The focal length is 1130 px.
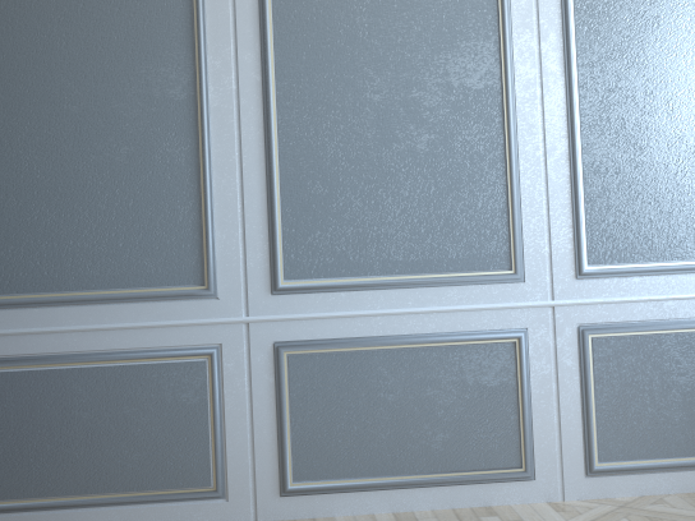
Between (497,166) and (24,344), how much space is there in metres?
1.66

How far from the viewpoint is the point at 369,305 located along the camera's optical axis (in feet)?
12.4

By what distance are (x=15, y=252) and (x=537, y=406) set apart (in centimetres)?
180

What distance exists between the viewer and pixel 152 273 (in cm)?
373

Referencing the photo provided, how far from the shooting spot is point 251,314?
12.3 feet

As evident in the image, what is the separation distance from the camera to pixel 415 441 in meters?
3.82

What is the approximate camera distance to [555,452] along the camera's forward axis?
12.7 ft

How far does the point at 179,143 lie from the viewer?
12.2 ft

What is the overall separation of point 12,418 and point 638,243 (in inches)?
84.8

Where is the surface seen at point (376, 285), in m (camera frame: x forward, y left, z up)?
(3.78, -0.10, -0.08)

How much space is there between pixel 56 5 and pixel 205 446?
153 cm

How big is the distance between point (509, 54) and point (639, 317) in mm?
996

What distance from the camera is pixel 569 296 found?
12.6 ft

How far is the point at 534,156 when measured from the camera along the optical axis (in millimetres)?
3825

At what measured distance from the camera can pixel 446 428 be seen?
3.83 m

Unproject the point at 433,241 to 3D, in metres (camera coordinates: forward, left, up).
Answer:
(3.80, -0.29, 0.06)

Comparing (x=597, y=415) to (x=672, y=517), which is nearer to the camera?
(x=672, y=517)

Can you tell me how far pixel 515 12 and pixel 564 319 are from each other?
3.46 feet

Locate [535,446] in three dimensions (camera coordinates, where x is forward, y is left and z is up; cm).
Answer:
(386, -63, -62)
